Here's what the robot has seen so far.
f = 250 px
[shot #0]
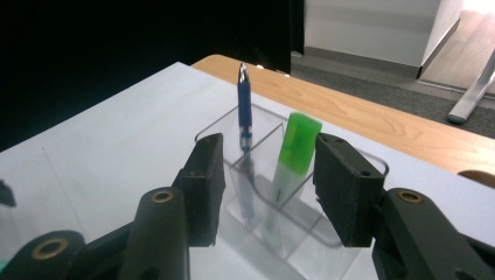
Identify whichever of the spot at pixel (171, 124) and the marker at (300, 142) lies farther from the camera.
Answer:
The spot at pixel (171, 124).
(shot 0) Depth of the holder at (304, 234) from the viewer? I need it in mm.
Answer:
Roughly 149mm.
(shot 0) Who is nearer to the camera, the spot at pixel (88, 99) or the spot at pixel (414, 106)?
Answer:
Looks like the spot at pixel (88, 99).
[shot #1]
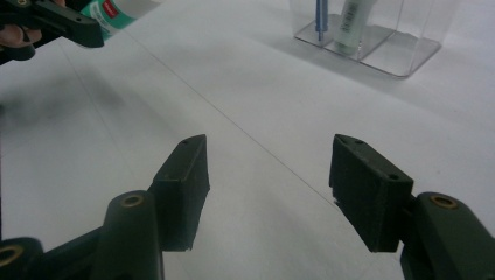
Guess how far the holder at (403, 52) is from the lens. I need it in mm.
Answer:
The camera is 190mm from the holder at (403, 52).
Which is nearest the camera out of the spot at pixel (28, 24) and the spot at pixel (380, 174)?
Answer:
The spot at pixel (380, 174) is nearer the lens.
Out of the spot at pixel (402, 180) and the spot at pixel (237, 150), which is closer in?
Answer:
Closer: the spot at pixel (402, 180)
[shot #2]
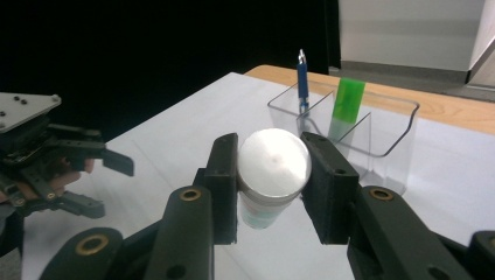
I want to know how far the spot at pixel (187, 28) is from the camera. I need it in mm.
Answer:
The depth is 1204mm.
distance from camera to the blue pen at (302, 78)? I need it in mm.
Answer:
283mm.
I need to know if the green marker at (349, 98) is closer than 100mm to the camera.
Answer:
No
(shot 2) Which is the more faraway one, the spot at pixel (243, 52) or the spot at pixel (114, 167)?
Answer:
The spot at pixel (243, 52), it's more distant.
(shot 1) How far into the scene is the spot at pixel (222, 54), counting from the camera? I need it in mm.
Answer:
292mm, roughly.
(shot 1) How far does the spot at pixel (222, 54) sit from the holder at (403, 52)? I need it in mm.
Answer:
Somewhere around 181mm.
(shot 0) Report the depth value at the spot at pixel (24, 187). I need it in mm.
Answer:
Maybe 341mm.
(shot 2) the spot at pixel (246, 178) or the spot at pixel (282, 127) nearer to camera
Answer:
It's the spot at pixel (246, 178).
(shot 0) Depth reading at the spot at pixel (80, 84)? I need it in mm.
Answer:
It's about 1021mm away.
